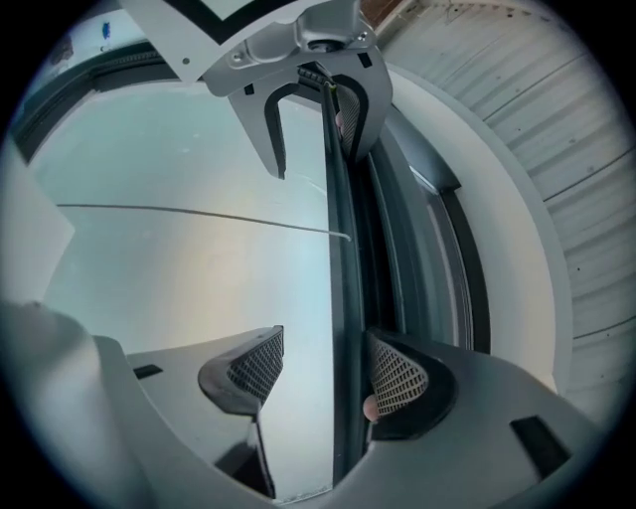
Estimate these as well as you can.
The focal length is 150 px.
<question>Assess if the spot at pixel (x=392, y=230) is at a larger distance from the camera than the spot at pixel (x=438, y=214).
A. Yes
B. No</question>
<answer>B. No</answer>
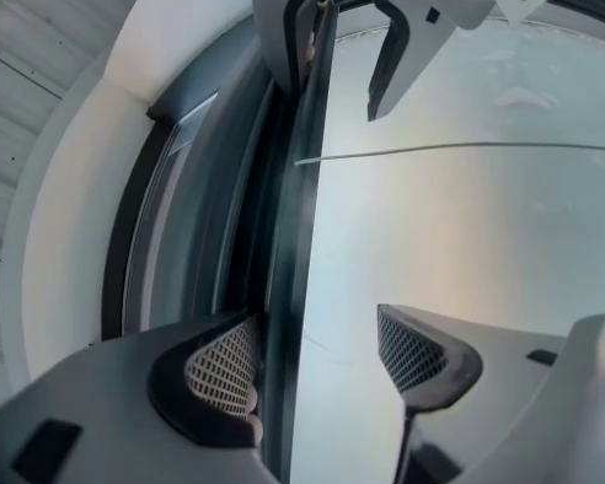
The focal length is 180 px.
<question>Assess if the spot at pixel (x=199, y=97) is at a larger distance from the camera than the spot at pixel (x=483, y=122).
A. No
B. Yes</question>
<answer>B. Yes</answer>
